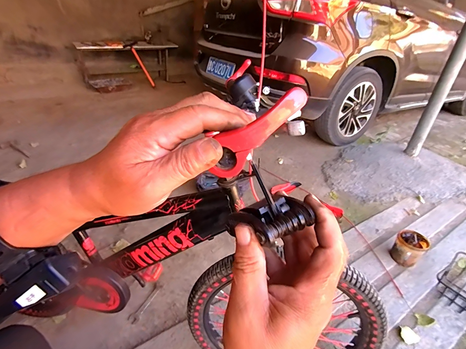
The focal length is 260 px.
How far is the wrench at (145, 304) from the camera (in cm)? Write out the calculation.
Edges: (160, 283), (130, 322)
Physical size across the line of sight ≈ 19.3 cm
Size in pixels = √((160 − 130)² + (322 − 283)²) = 49 px
Distance from the camera = focal length × physical size ÷ size in pixels = 260 × 19.3 ÷ 49 = 102.4 cm
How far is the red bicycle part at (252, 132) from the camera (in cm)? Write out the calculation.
Edges: (298, 87), (213, 174)
Physical size across the line of sight ≈ 9.0 cm
Size in pixels = √((298 − 213)² + (174 − 87)²) = 122 px
Distance from the camera = focal length × physical size ÷ size in pixels = 260 × 9.0 ÷ 122 = 19.2 cm
